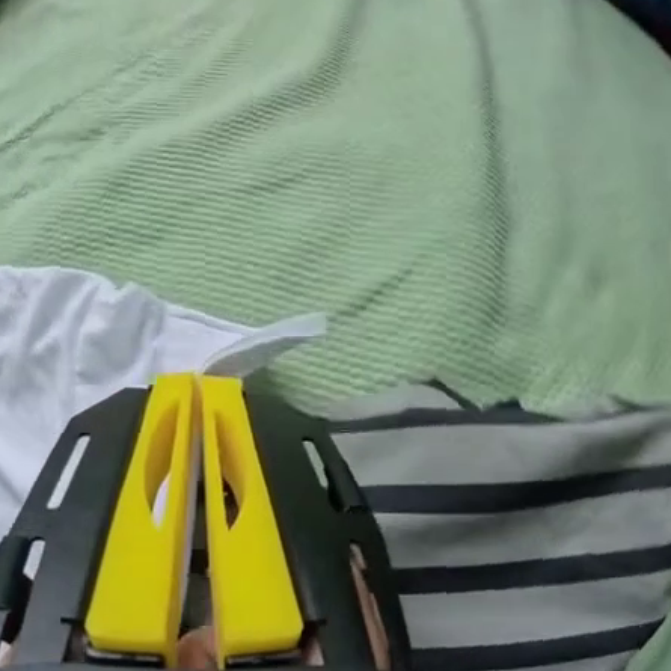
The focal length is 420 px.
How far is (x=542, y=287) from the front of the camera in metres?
0.344

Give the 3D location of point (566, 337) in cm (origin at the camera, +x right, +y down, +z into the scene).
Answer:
(19.2, -0.3, 33.3)

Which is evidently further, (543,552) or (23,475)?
(23,475)

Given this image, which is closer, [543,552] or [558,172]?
[543,552]

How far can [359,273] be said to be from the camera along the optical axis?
1.050 ft

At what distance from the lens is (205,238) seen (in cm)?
32.5

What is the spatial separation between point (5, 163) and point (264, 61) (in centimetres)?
31.8

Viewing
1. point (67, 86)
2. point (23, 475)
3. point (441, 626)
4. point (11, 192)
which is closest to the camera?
point (441, 626)

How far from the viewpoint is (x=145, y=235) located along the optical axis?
0.324 metres

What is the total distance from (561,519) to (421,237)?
0.225 metres

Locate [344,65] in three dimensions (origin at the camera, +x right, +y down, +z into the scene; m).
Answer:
(0.026, -0.286, 0.412)

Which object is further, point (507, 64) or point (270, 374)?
point (507, 64)

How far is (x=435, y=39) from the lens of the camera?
439mm

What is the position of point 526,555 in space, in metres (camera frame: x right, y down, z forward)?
(0.097, 0.098, 0.178)

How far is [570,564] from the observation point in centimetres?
17.6

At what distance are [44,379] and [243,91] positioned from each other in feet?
1.103

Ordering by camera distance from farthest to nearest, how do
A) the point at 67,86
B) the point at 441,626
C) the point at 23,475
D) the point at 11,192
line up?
the point at 67,86 > the point at 11,192 > the point at 23,475 > the point at 441,626

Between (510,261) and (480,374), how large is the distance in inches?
4.08

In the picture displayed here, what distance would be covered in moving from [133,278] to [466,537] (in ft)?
0.964

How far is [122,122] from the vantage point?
384mm

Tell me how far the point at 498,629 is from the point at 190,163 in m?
0.399

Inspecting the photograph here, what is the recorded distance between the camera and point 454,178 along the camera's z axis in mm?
361

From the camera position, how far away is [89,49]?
1.441 feet
